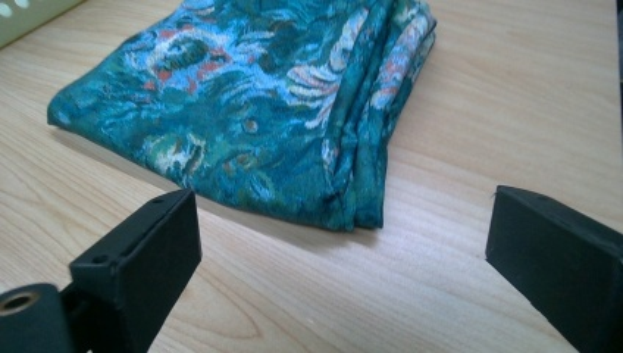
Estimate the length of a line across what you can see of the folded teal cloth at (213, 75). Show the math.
Actual size ≈ 18.9 cm
Edge pixels: (113, 51), (395, 120)
Size in pixels = √((395 − 113)² + (120 − 51)²) = 290 px
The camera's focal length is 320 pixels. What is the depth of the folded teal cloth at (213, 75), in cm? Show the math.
Distance from the camera = focal length × actual size / size in pixels = 320 × 18.9 / 290 = 20.9 cm
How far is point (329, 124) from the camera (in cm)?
17.3
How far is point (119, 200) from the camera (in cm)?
17.7
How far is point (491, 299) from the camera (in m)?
0.15
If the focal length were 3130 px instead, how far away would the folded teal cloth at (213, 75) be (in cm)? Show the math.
Distance from the camera = focal length × actual size / size in pixels = 3130 × 18.9 / 290 = 204.0 cm
